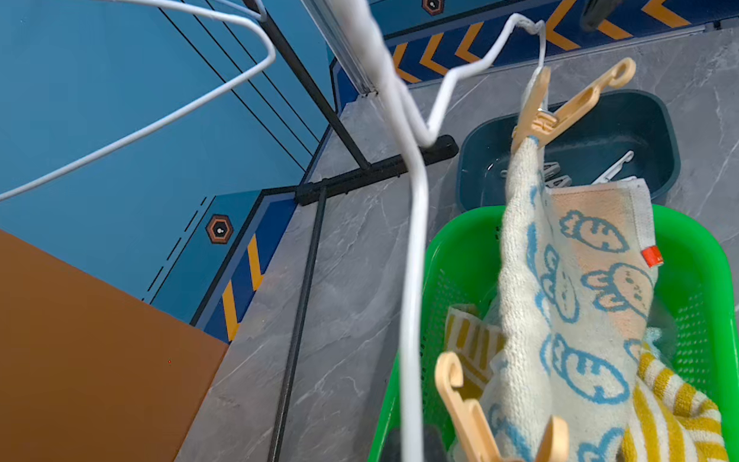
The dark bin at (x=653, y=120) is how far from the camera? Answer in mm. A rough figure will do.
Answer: 432
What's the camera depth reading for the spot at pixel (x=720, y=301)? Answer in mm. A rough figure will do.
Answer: 268
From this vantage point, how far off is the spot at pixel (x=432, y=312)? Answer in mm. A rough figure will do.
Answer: 412
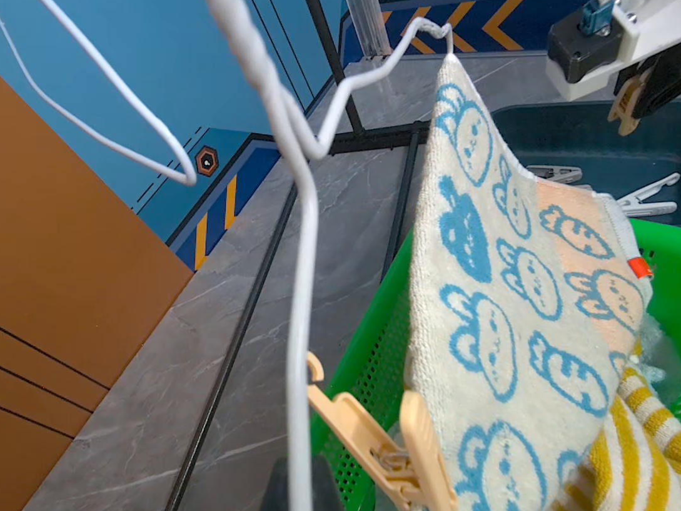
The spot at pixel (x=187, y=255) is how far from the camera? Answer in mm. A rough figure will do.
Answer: 658
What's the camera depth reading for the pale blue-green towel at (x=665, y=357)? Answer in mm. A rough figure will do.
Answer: 380
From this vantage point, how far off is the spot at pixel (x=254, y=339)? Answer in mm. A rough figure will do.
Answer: 561
